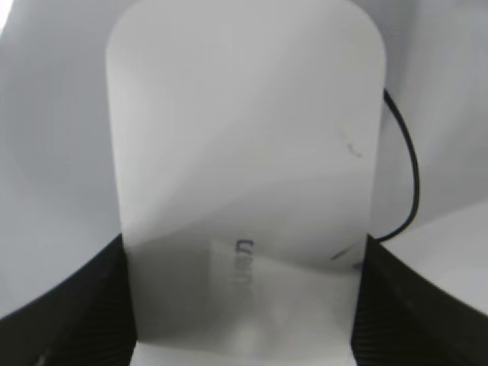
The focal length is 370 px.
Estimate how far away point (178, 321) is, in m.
0.100
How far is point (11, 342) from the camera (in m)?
0.064
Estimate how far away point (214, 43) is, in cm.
8.2
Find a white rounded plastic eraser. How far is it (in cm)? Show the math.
Location: (246, 102)
Edge pixels: (117, 182), (372, 182)
Size in pixels = 372 − 117 = 255 px
Physical size ≈ 6.1 cm
Depth = focal length × physical size / size in pixels = 370 × 6.1 / 255 = 8.9 cm
